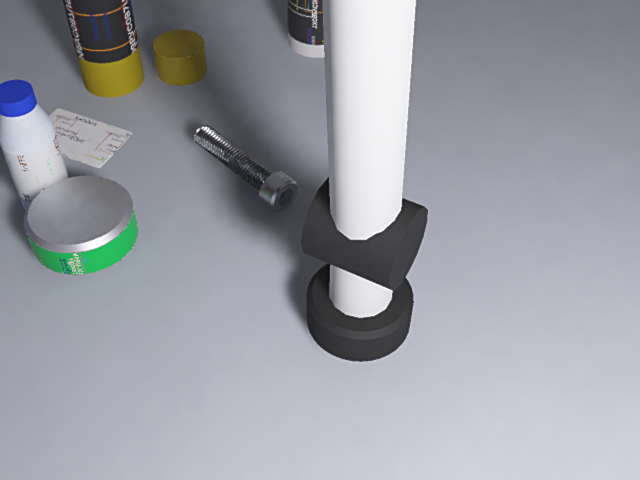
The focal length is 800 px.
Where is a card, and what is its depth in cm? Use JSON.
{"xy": [86, 137], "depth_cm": 74.5}
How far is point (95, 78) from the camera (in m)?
0.773
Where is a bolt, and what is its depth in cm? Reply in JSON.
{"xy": [249, 170], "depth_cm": 68.6}
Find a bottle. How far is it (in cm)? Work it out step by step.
Location: (28, 141)
Opposite edges: (8, 81), (44, 188)
Size in pixels = sqrt((44 - 8)^2 + (188 - 81)^2) = 113 px
Real size ≈ 9.0 cm
Distance = focal length * real size / size in pixels = 800 * 9.0 / 113 = 63.7 cm
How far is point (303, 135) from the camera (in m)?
0.752
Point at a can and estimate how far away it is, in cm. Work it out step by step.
Location: (81, 225)
Opposite edges: (28, 238), (134, 212)
Size in pixels = sqrt((134 - 28)^2 + (238 - 212)^2) = 109 px
Real size ≈ 8.2 cm
Distance = focal length * real size / size in pixels = 800 * 8.2 / 109 = 60.2 cm
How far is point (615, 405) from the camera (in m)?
0.559
